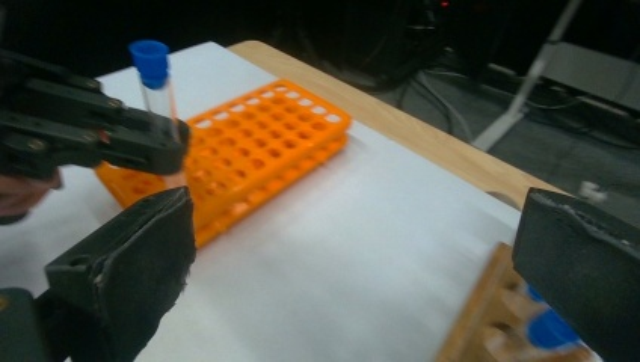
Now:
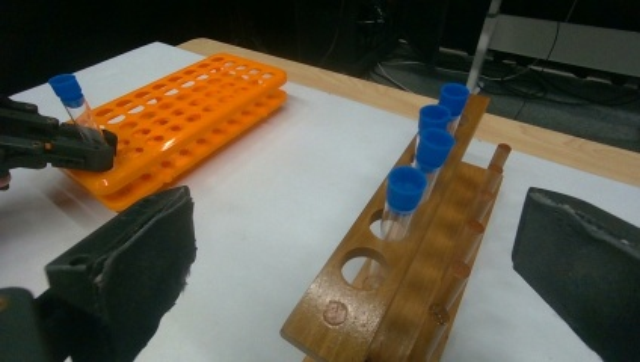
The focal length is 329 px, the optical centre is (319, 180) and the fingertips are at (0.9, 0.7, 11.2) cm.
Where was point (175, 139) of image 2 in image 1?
[241, 187]
